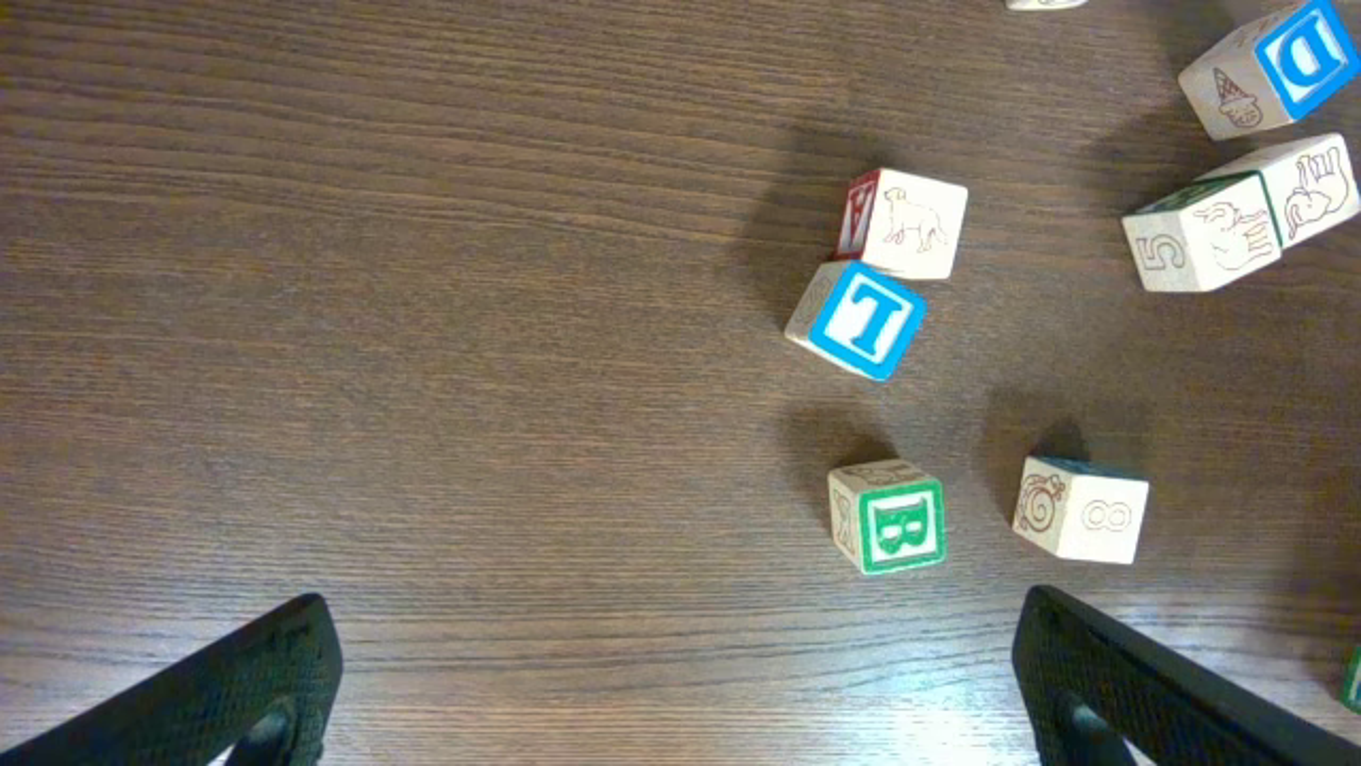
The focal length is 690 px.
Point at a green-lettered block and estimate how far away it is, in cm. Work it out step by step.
Position in the image: (885, 492)
Edge pixels: (880, 463), (897, 568)
Size in the image = √((897 - 880)² + (568 - 463)²) = 106 px
True size ≈ 3.7 cm
Distance = focal length · true size / size in the image = 690 · 3.7 / 106 = 24.1 cm
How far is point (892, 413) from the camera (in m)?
0.261
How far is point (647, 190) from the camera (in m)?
0.240
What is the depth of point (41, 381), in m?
0.227
